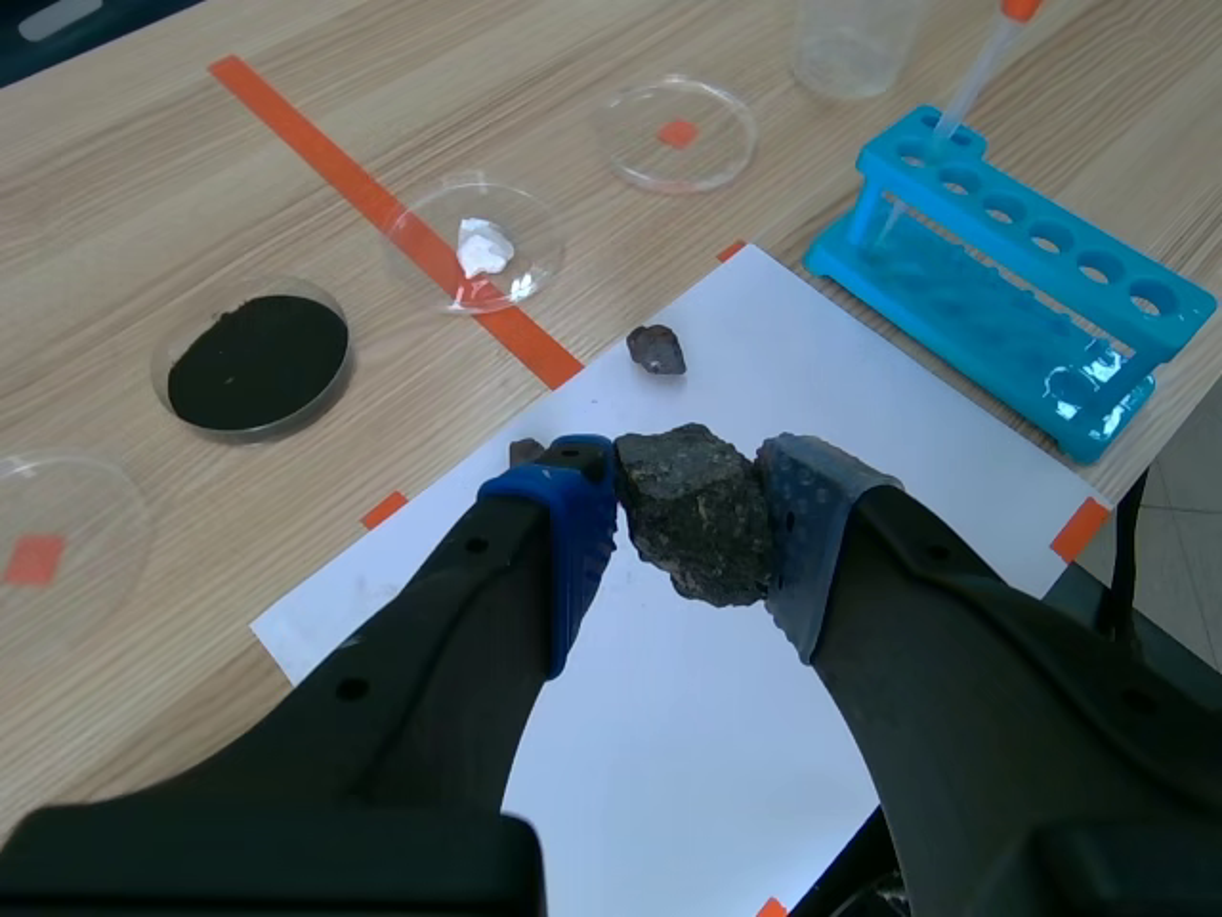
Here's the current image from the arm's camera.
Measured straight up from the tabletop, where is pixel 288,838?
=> around 23.0 cm
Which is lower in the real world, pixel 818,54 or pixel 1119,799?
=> pixel 818,54
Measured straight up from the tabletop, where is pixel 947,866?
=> around 18.3 cm
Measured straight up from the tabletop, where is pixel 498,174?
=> around 0.0 cm
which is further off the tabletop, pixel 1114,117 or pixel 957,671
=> pixel 957,671
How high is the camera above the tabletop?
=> around 28.8 cm
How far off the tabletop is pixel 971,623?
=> around 20.2 cm
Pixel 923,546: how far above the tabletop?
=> around 19.3 cm
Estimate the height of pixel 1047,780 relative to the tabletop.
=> around 20.7 cm
